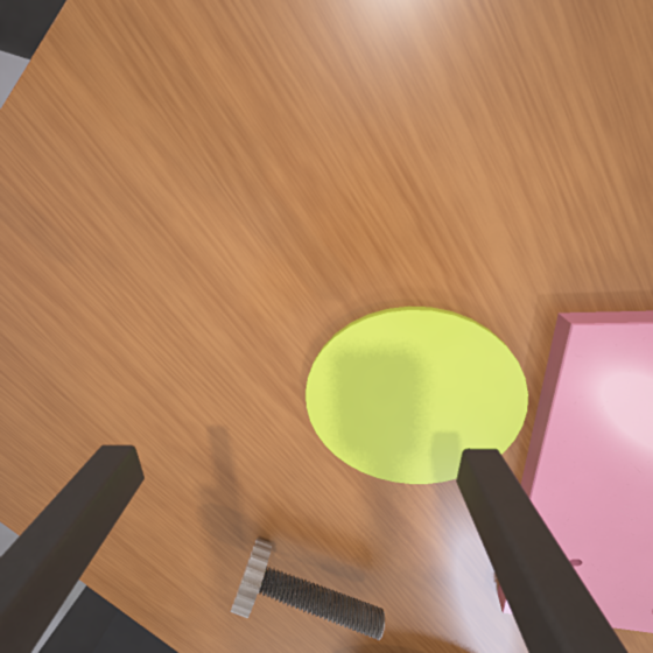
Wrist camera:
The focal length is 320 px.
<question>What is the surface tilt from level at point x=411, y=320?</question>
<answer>0°</answer>
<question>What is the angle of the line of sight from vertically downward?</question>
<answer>27°</answer>
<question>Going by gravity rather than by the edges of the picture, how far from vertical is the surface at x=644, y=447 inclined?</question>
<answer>90°</answer>
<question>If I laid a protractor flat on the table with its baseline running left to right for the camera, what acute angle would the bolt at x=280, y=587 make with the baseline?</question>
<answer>18°</answer>
